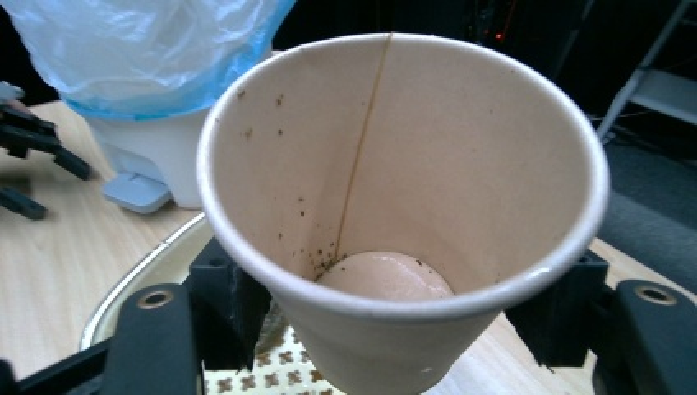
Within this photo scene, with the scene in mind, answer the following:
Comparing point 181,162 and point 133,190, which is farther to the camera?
point 133,190

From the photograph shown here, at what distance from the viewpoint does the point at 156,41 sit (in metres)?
0.260

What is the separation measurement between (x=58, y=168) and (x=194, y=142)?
235 millimetres

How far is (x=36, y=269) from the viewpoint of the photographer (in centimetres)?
33.2

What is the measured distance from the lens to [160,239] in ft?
1.197

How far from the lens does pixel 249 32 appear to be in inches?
11.25

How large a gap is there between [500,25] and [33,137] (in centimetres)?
205.3

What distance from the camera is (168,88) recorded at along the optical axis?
281mm

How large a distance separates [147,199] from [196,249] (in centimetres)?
19.5

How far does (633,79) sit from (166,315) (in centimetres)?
198.1

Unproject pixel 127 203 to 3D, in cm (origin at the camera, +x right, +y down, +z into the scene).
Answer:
(-22.4, 0.6, 36.1)

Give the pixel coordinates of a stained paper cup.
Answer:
(395, 206)

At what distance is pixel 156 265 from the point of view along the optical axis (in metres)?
0.192

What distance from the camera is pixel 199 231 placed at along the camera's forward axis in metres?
0.212

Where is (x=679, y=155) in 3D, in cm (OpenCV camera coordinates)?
(159.1, -19.9, 170.2)

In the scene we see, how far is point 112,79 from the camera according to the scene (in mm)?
275

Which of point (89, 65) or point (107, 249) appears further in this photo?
point (107, 249)

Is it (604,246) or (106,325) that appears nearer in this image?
(106,325)
